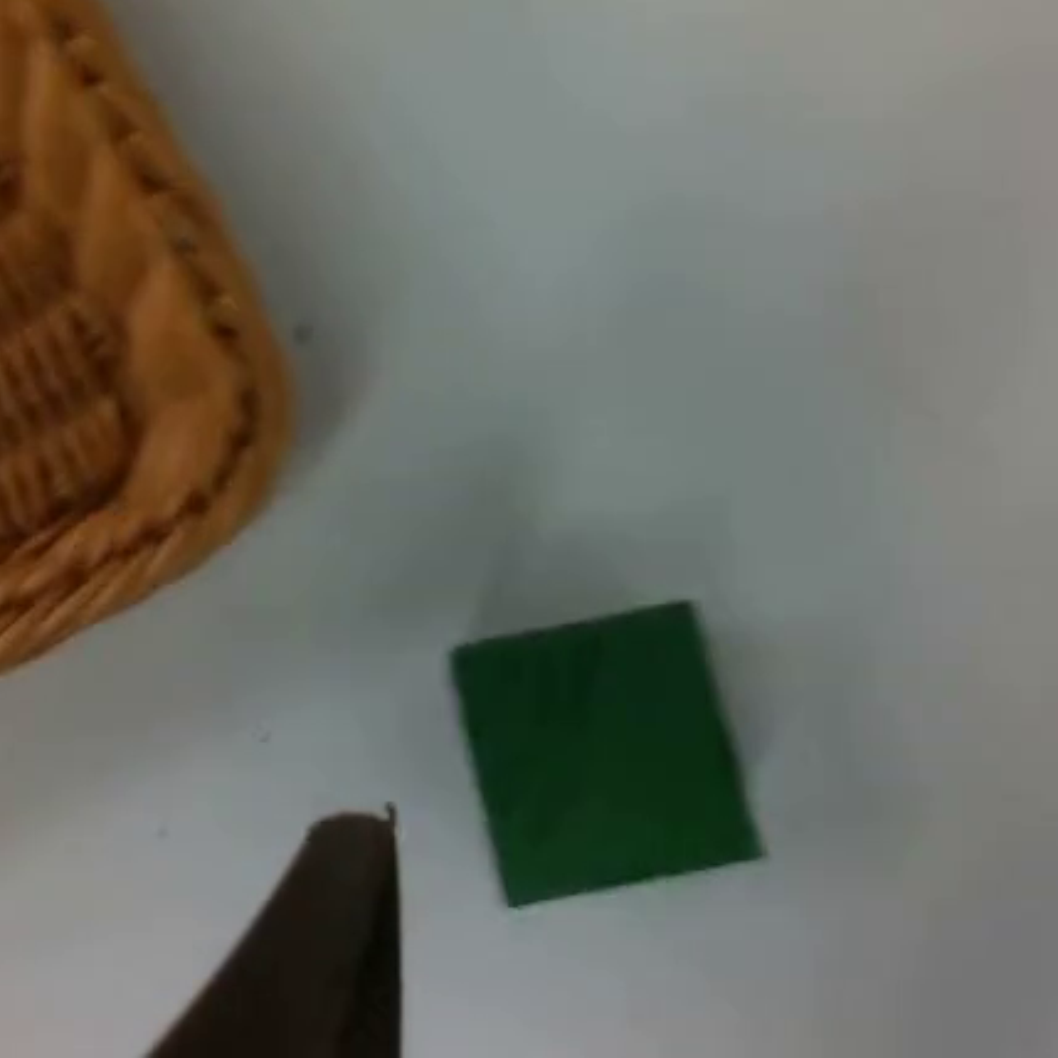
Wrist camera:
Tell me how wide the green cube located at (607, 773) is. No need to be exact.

5 cm

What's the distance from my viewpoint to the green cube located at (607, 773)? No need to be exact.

28 cm

